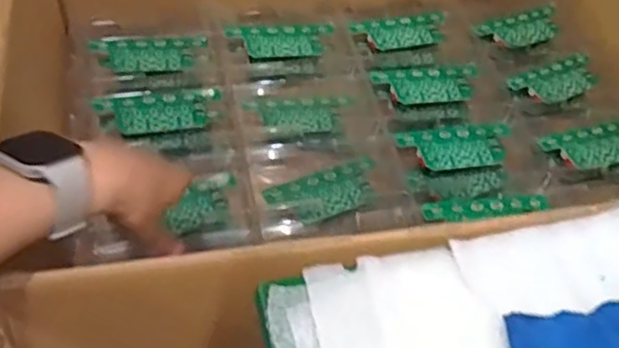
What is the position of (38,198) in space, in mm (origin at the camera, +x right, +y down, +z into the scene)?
(-154, 14, 375)

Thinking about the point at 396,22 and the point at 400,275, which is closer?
the point at 400,275

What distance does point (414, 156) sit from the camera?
74.4 centimetres

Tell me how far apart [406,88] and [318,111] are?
10.7 cm

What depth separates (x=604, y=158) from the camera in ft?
2.384

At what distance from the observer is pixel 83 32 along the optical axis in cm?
82.1

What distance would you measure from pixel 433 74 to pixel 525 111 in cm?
11.7

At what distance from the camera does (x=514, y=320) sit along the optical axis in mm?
355

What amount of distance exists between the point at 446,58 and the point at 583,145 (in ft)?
0.698

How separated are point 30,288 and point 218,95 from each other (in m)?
0.403

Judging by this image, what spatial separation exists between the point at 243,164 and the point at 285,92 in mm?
139

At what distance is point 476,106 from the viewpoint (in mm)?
821

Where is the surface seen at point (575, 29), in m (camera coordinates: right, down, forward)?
(0.373, -0.203, 0.930)

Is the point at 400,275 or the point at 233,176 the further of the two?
the point at 233,176

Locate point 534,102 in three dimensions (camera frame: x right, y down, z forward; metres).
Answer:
(0.265, -0.084, 0.780)

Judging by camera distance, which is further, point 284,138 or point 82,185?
point 284,138

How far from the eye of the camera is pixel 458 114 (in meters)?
0.791

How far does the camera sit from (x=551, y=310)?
1.184 ft

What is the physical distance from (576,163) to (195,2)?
0.530m

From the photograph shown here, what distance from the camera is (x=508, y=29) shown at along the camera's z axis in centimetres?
85.3

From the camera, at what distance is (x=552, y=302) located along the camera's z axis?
0.365m

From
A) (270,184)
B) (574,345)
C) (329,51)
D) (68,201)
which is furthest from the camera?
(329,51)

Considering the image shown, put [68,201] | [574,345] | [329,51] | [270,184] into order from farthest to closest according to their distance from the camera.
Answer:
1. [329,51]
2. [270,184]
3. [68,201]
4. [574,345]
